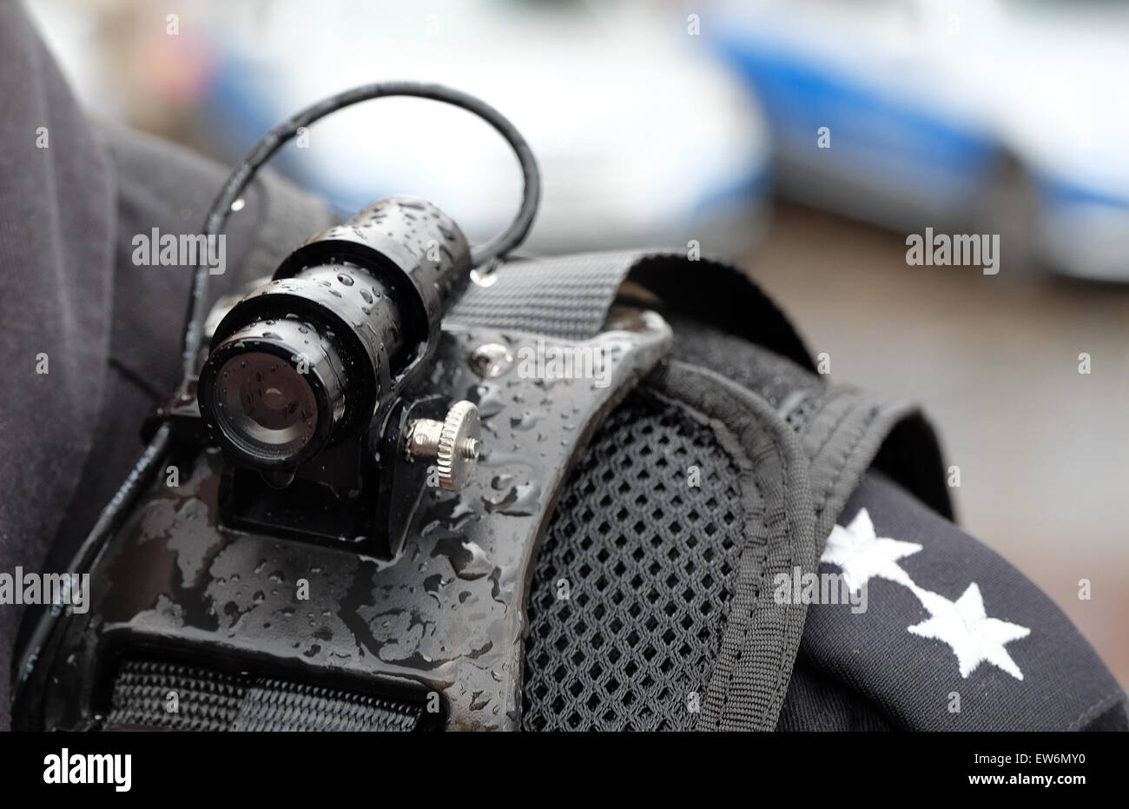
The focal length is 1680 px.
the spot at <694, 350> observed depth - 29 cm
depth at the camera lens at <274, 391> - 23 cm
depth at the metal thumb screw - 24 cm
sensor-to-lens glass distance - 23 cm
